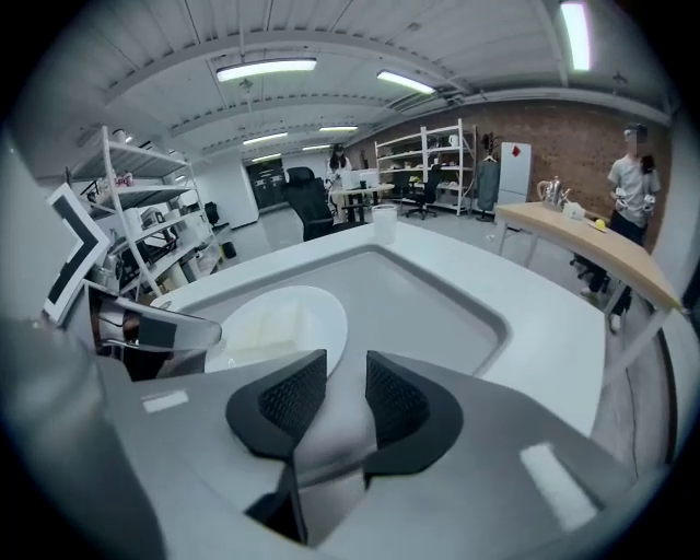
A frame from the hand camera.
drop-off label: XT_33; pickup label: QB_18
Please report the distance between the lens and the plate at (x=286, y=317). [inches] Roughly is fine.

I'd say 6 inches.

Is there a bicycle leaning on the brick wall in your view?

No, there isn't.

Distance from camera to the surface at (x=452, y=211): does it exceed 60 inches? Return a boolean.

true

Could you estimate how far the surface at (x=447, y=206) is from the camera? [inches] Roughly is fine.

About 122 inches.

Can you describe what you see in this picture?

A gripper with black ribbed fingertips is over a white and grey table with a white plate on it, in a large workshop with shelves, office chairs, a brick wall and people in the background.

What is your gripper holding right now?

My gripper isn't holding anything; its jaws are open and empty.

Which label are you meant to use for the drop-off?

XT_33

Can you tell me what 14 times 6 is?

14 times 6 is 84.

